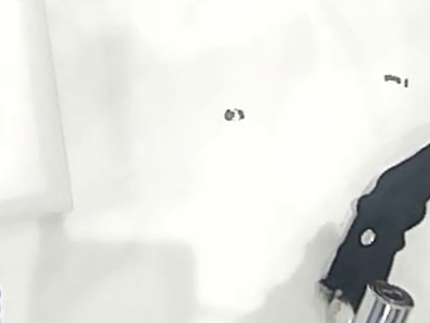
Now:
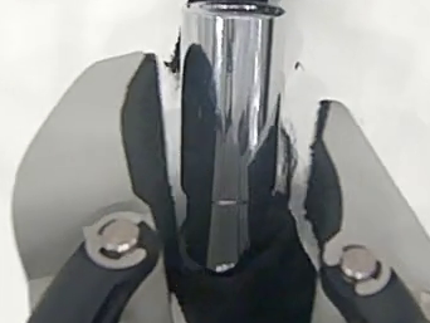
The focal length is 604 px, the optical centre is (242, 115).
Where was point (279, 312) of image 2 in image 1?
out of view
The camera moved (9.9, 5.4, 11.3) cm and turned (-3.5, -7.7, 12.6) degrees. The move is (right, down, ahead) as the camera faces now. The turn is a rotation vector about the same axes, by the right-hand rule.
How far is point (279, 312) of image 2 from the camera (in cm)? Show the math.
Match in image 1: out of view, so can't triangulate
Estimated depth ≈ 11.2 cm
